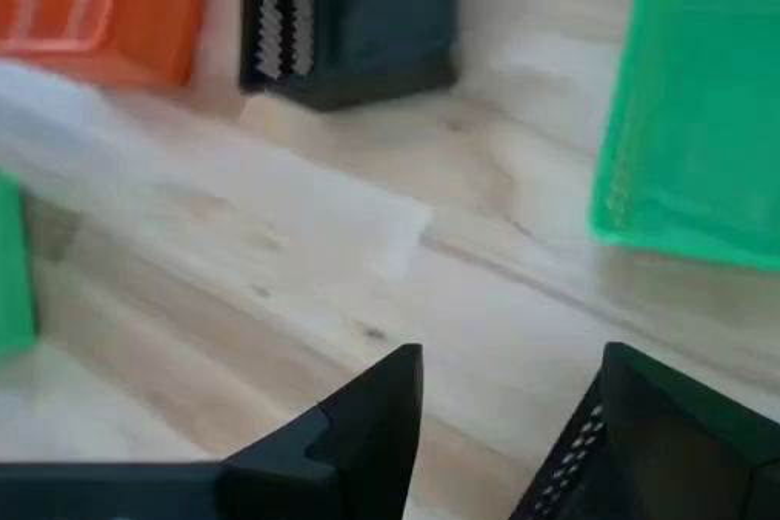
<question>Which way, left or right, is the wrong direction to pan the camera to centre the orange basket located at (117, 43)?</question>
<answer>right</answer>
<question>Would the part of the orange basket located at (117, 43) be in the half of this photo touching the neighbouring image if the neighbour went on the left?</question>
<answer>yes</answer>
